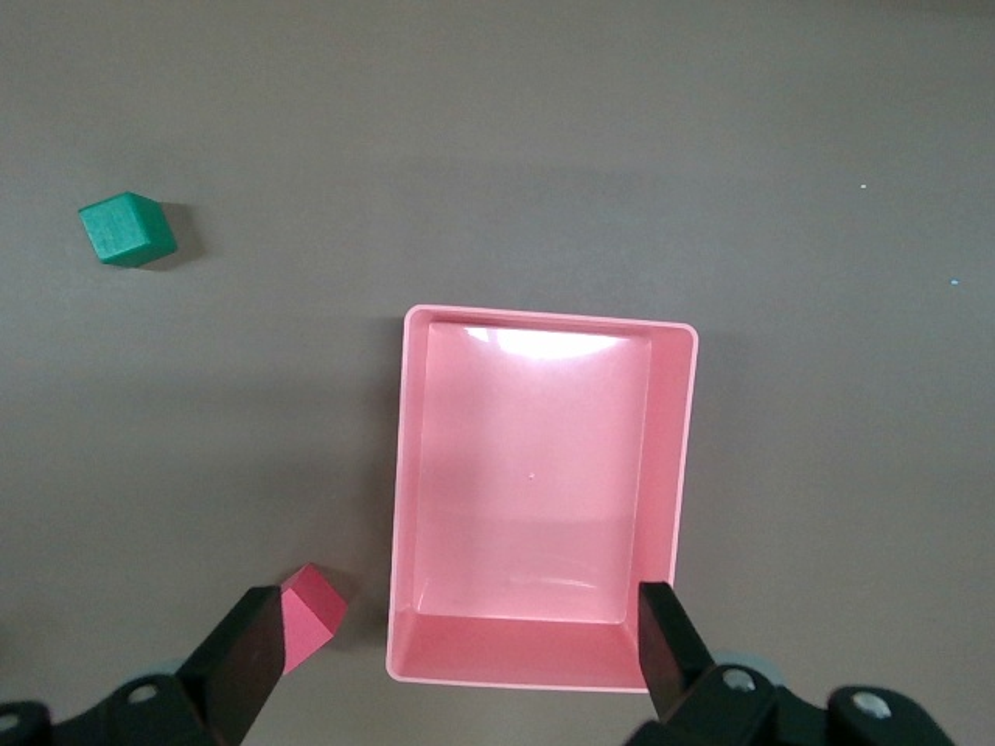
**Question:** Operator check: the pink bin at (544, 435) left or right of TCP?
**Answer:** Right

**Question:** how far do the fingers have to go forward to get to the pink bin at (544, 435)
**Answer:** 424 mm

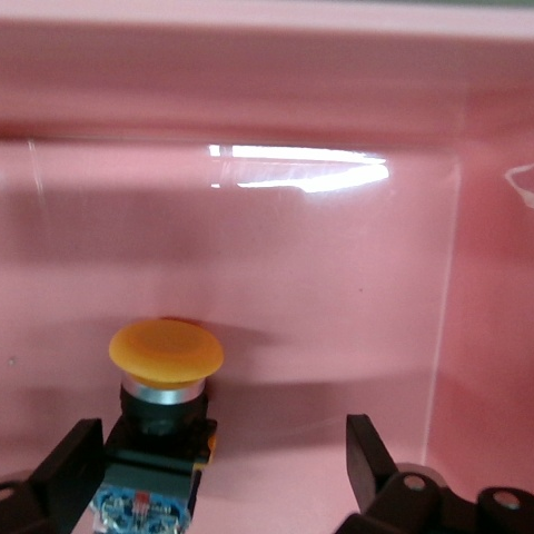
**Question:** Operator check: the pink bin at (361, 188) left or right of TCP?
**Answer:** Right

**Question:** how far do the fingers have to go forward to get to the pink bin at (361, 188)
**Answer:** 6 mm

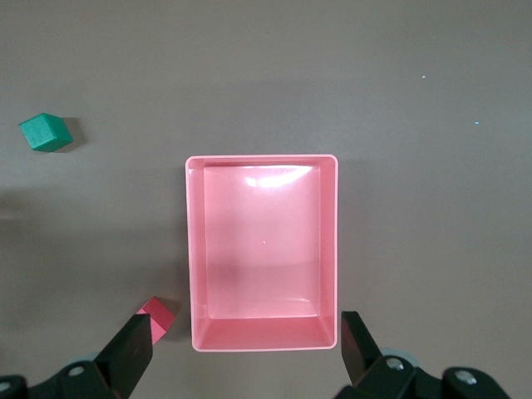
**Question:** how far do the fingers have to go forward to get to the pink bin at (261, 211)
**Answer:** 444 mm

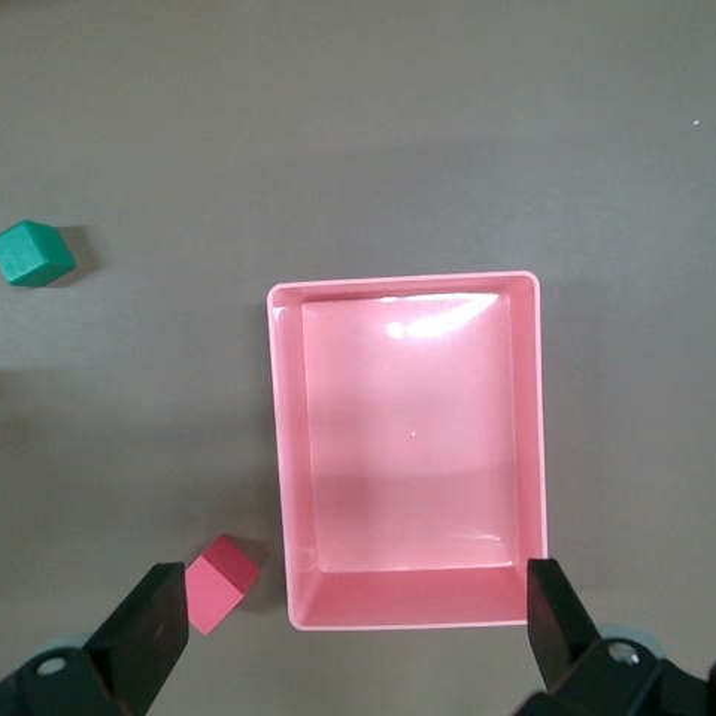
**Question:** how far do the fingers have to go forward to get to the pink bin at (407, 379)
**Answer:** 445 mm

